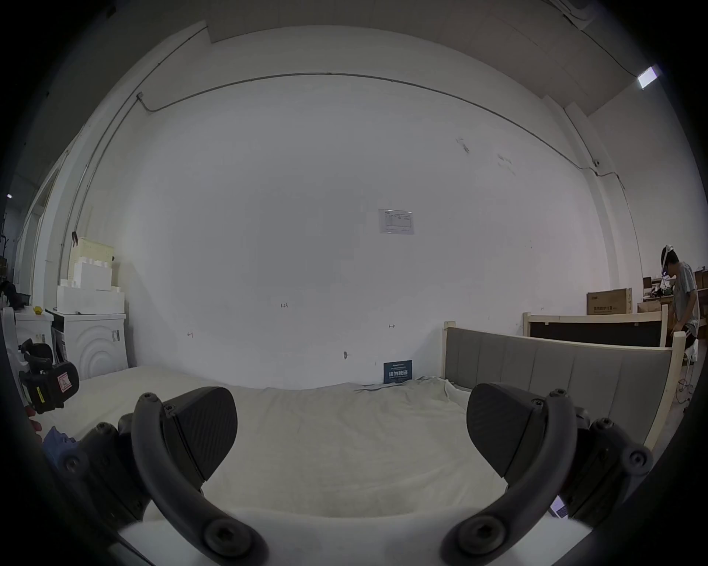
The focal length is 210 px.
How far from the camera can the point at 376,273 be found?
3.950ft

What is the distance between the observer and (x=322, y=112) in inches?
50.36

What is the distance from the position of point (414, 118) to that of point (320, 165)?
0.972 meters

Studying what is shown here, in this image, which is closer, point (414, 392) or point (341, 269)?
point (414, 392)

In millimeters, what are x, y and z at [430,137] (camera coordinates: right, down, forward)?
(617, -1190, 1369)

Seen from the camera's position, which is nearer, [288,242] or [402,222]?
[288,242]

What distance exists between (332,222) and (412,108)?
1368mm

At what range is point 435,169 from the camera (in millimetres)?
1335

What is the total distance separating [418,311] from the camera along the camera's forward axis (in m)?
1.210

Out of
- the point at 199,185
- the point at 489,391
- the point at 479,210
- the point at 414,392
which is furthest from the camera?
the point at 479,210

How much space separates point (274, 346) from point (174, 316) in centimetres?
73.0

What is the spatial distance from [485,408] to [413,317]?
3.885ft

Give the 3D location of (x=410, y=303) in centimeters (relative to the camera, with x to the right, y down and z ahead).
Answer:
(33.1, 11.5, 121.0)

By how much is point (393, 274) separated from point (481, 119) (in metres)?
2.072

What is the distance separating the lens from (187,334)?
101.5cm

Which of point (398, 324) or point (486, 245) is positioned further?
point (486, 245)

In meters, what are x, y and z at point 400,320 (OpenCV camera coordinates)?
(0.268, 0.217, 1.192)

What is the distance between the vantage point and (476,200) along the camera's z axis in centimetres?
135.5

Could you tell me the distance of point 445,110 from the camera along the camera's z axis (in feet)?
4.750

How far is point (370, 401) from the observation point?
855mm

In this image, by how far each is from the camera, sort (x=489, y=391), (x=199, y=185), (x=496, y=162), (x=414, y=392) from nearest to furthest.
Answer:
(x=489, y=391)
(x=414, y=392)
(x=199, y=185)
(x=496, y=162)

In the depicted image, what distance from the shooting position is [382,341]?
1166mm

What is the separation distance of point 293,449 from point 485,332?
33.83 inches
